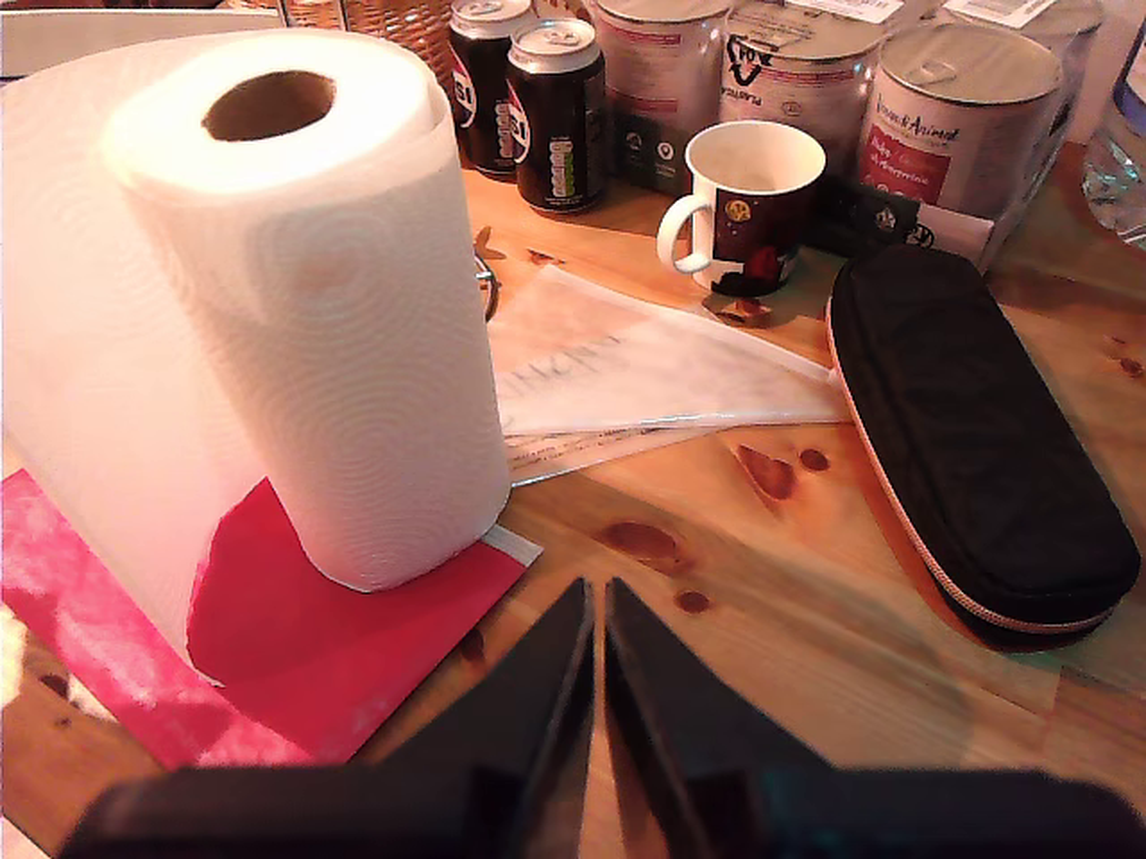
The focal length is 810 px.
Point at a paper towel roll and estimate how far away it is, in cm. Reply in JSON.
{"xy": [289, 170], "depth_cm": 22.3}
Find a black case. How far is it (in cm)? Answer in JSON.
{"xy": [1000, 500], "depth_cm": 34.9}
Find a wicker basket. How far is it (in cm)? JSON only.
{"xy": [423, 34], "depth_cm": 59.8}
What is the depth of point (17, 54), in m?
0.498
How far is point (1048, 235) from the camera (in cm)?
54.9
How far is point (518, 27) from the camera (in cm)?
54.4
